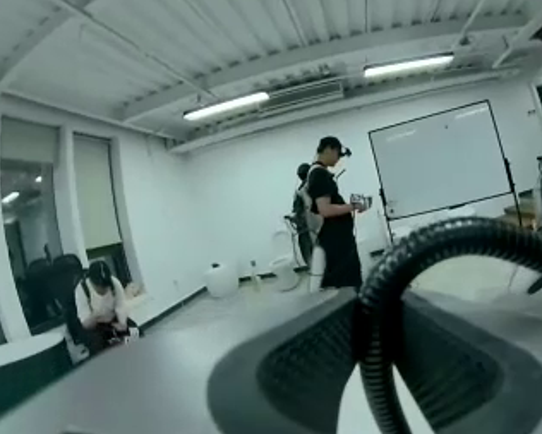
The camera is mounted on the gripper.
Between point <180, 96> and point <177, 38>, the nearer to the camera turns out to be point <177, 38>.
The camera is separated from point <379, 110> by 3.4m.
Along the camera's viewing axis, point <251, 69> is 2.6m out.
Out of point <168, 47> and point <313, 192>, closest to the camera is point <313, 192>.
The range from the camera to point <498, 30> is 1.6m.
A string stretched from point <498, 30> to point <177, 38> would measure 3.4m.
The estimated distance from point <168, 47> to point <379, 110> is 2.9m.
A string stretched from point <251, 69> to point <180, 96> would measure 0.9m.
